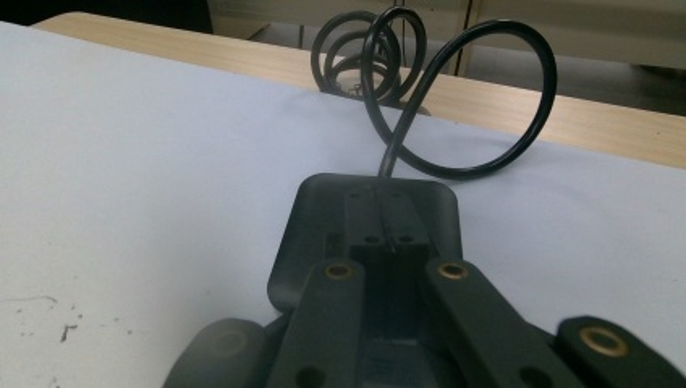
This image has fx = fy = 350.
What is the depth value of the spot at (107, 70) in millimetres?
=> It's roughly 334 mm from the lens.
distance the grey box at (313, 219) and the spot at (463, 42)
Report lengths in millimetres.
=> roughly 138 mm
What is the depth value of the spot at (463, 42) in millimetres?
=> Around 186 mm.
Along the viewing direction, how far away is the grey box at (313, 219) in millimetres?
=> The camera is 110 mm from the grey box at (313, 219).
